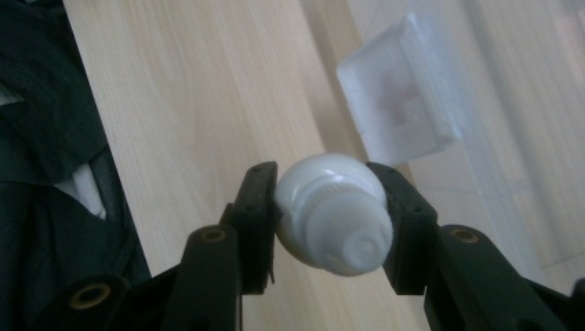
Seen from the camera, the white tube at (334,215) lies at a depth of 68 millimeters.
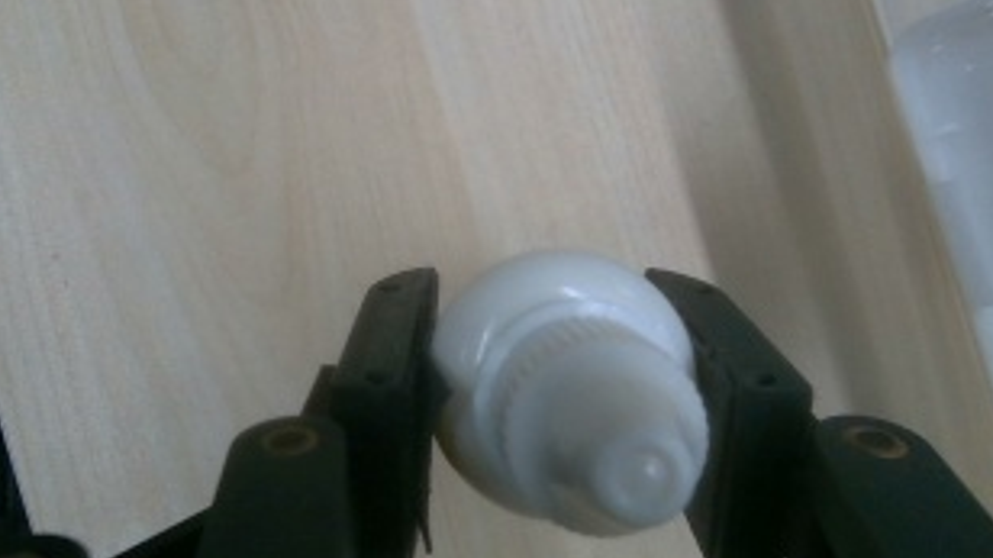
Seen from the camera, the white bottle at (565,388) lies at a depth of 69 millimeters.
